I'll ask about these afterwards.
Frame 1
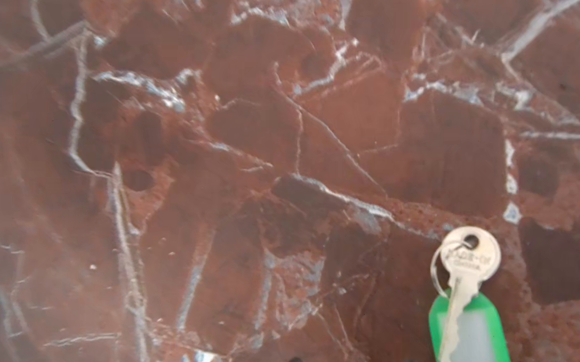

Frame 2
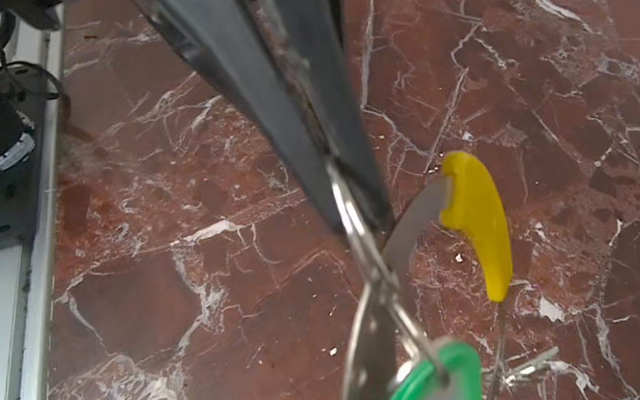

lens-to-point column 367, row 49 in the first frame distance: 0.142 m
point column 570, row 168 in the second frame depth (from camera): 0.437 m
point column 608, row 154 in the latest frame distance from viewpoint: 0.440 m
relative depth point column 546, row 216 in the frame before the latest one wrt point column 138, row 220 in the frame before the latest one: -0.057 m
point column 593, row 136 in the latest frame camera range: 0.454 m
